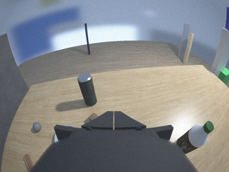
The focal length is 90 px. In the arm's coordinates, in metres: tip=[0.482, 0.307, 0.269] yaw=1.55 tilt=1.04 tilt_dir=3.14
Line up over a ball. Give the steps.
Ball: at (37, 126)
Going straight down, the gripper lands at: (116, 149)
Offset right in the picture ~ -0.304 m
Offset up in the picture ~ 0.031 m
Picture right, in the arm's axes = (cos(yaw), sin(yaw)) = (cos(1.55), sin(1.55)) = (0.021, 1.000)
Picture up, in the arm's axes = (-sin(yaw), cos(yaw)) = (-1.000, 0.021)
Move = offset right * picture right + offset up * picture up = -0.304 * (0.021, 1.000) + 0.031 * (-1.000, 0.021) = (-0.037, -0.303) m
New position = tip + move = (0.482, 0.307) + (-0.037, -0.303) = (0.445, 0.004) m
Length of the move = sqrt((-0.037)**2 + (-0.303)**2) = 0.305 m
Lined up before moving (within 0.02 m)? 0.305 >= 0.02, so no
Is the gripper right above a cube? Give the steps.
Cube: at (92, 116)
Going straight down, the gripper lands at: (116, 149)
Offset right in the picture ~ -0.079 m
Offset up in the picture ~ 0.108 m
Picture right, in the arm's axes = (cos(yaw), sin(yaw)) = (cos(1.55), sin(1.55)) = (0.021, 1.000)
Picture up, in the arm's axes = (-sin(yaw), cos(yaw)) = (-1.000, 0.021)
Move = offset right * picture right + offset up * picture up = -0.079 * (0.021, 1.000) + 0.108 * (-1.000, 0.021) = (-0.110, -0.077) m
New position = tip + move = (0.482, 0.307) + (-0.110, -0.077) = (0.372, 0.230) m
Length of the move = sqrt((-0.110)**2 + (-0.077)**2) = 0.134 m
Lined up (within 0.02 m)? 0.134 >= 0.02, so no
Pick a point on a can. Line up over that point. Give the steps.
Can: at (87, 89)
Going straight down, the gripper lands at: (116, 149)
Offset right in the picture ~ -0.096 m
Offset up in the picture ~ 0.175 m
Picture right, in the arm's axes = (cos(yaw), sin(yaw)) = (cos(1.55), sin(1.55)) = (0.021, 1.000)
Picture up, in the arm's axes = (-sin(yaw), cos(yaw)) = (-1.000, 0.021)
Move = offset right * picture right + offset up * picture up = -0.096 * (0.021, 1.000) + 0.175 * (-1.000, 0.021) = (-0.177, -0.092) m
New position = tip + move = (0.482, 0.307) + (-0.177, -0.092) = (0.305, 0.215) m
Length of the move = sqrt((-0.177)**2 + (-0.092)**2) = 0.199 m
Lined up before moving (within 0.02 m)? 0.199 >= 0.02, so no
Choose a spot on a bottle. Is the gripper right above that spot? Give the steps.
Bottle: at (195, 137)
Going straight down, the gripper lands at: (116, 149)
Offset right in the picture ~ 0.198 m
Offset up in the picture ~ -0.035 m, ignoring height (the point only appears above the landing spot because of the viewpoint)
Picture right, in the arm's axes = (cos(yaw), sin(yaw)) = (cos(1.55), sin(1.55)) = (0.021, 1.000)
Picture up, in the arm's axes = (-sin(yaw), cos(yaw)) = (-1.000, 0.021)
Move = offset right * picture right + offset up * picture up = 0.198 * (0.021, 1.000) + (-0.035) * (-1.000, 0.021) = (0.039, 0.197) m
New position = tip + move = (0.482, 0.307) + (0.039, 0.197) = (0.521, 0.504) m
Length of the move = sqrt(0.039**2 + 0.197**2) = 0.201 m
Lined up (within 0.02 m)? 0.201 >= 0.02, so no
